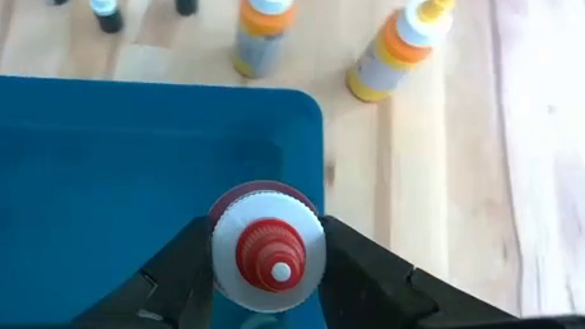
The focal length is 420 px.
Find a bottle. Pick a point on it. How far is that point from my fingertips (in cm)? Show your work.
Where the fingertips would meet: pixel (272, 240), depth ~ 10.9 cm
Bottle: pixel (417, 26), depth ~ 24.5 cm
Forward = object depth - fingertip depth = 24.5 - 10.9 = 13.6 cm
Right of the fingertips ~ 10.0 cm
Down from the fingertips ~ -10.4 cm
Total distance = sqrt(forward**2 + right**2 + down**2) = sqrt(13.6**2 + 10.0**2 + (-10.4)**2) = 19.8 cm
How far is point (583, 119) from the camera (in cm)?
33.9
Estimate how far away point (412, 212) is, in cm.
31.0
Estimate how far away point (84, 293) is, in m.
0.280
